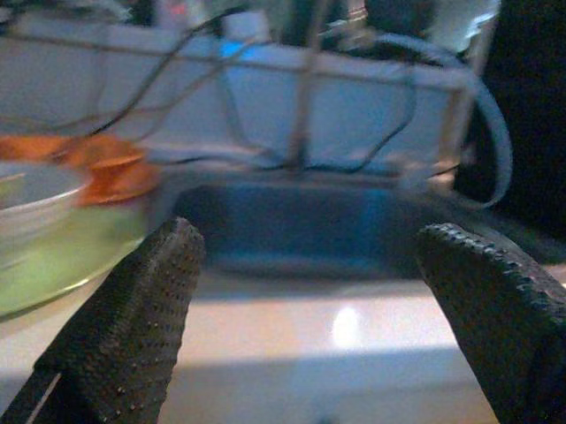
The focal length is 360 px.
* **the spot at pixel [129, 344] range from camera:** 6 centimetres
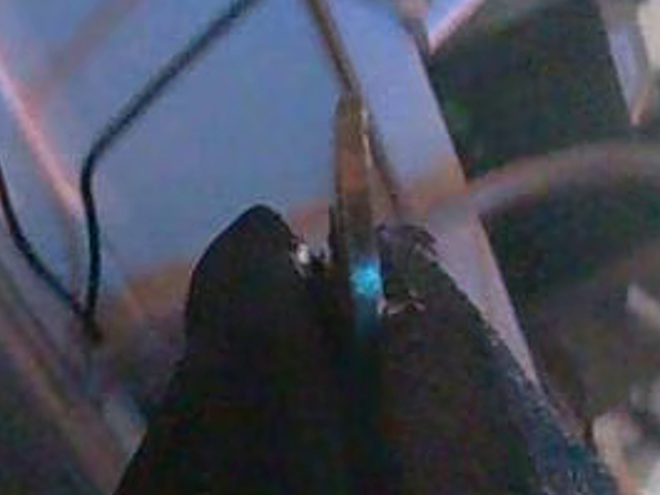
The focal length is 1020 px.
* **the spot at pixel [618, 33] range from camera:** 66 centimetres
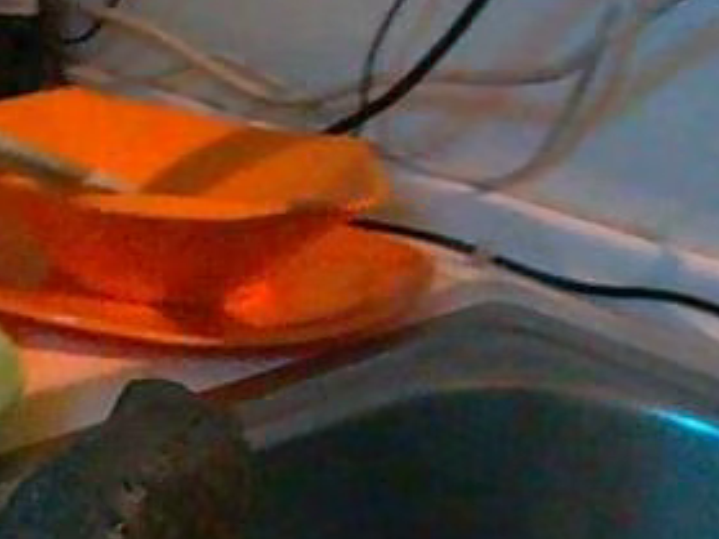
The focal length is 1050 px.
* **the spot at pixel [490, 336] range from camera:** 46 centimetres
